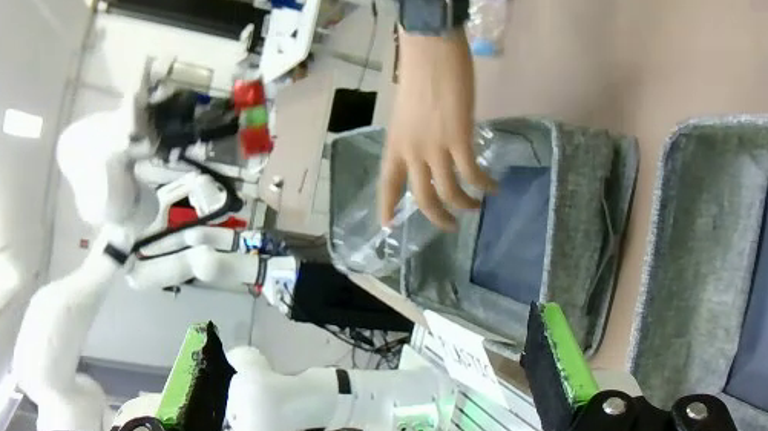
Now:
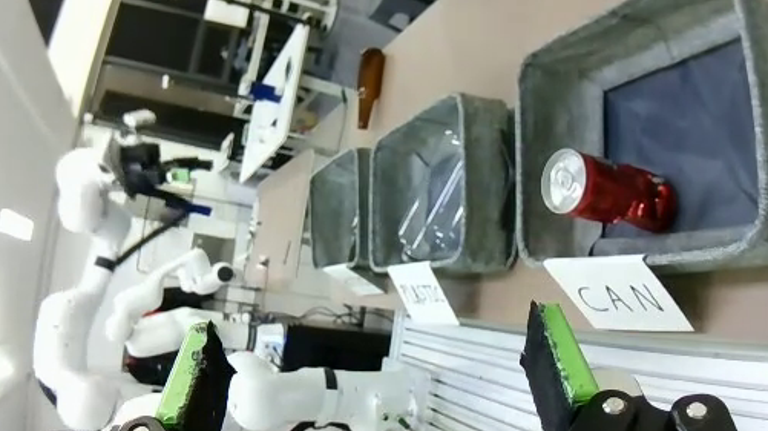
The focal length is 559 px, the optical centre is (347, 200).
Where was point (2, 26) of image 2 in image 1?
out of view
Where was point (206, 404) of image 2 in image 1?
on the gripper
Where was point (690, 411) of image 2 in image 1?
on the gripper
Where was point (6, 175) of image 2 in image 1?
[12, 77]
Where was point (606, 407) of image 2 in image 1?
on the gripper
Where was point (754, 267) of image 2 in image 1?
out of view
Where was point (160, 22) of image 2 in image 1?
out of view
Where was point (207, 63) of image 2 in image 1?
out of view
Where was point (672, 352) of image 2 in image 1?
out of view
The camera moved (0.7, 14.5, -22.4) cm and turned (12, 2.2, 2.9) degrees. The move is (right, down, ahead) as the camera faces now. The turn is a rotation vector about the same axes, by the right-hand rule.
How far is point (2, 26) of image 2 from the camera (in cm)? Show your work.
In image 1: out of view, so can't triangulate
Depth by eye: about 293.9 cm
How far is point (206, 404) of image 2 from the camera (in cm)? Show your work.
In image 1: it moves with the camera, so can't triangulate
Depth by eye: about 12.5 cm
